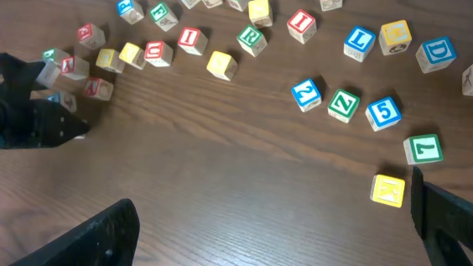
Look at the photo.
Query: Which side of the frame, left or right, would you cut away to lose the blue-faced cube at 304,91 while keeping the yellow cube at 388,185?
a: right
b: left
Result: b
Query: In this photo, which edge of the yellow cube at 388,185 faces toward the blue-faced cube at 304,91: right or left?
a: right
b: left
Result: b
